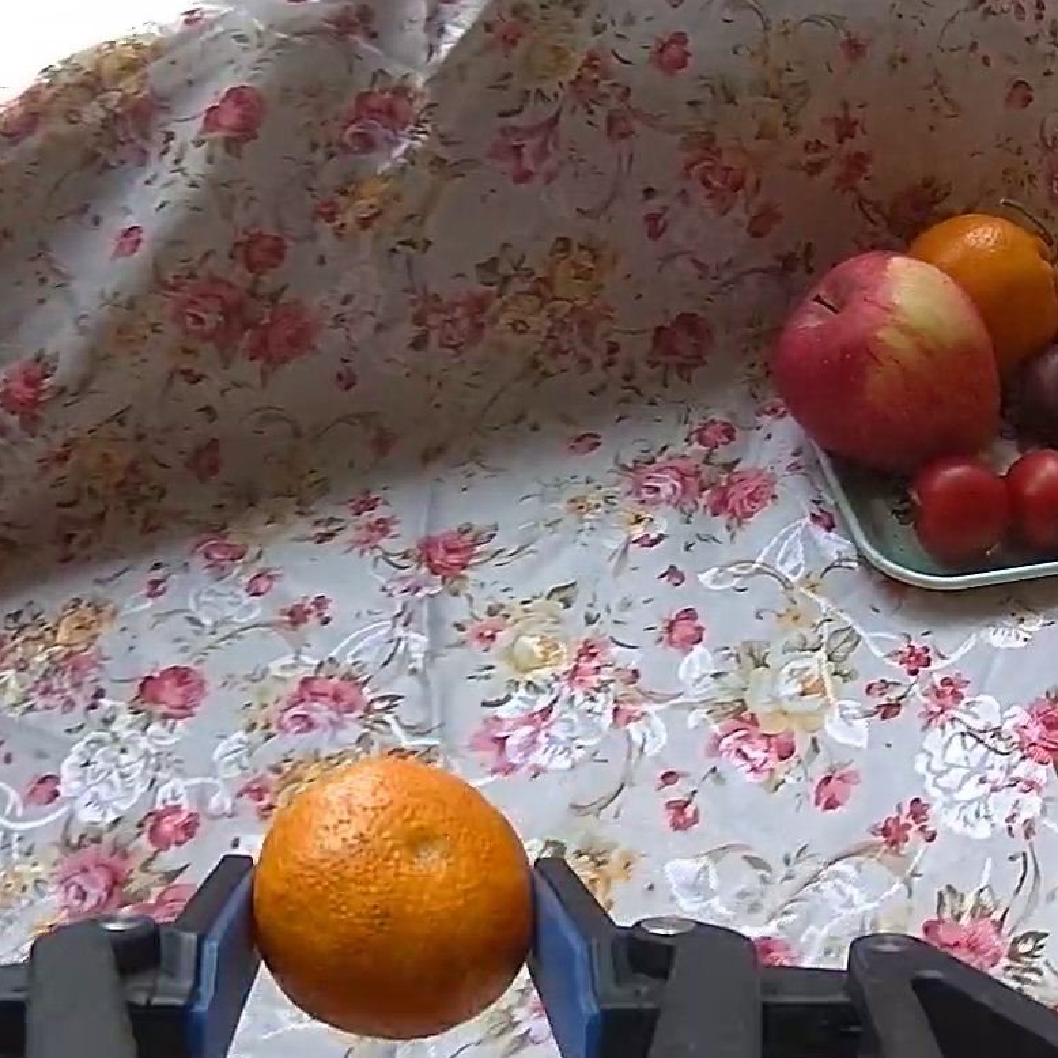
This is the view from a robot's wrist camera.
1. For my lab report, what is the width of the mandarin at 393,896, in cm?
3.4 centimeters
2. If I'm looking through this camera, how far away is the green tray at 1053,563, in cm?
27.1 centimeters
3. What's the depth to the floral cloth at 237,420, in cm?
39.4 centimeters
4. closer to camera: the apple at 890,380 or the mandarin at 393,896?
the mandarin
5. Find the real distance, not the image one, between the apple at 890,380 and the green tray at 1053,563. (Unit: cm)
7.8 centimeters
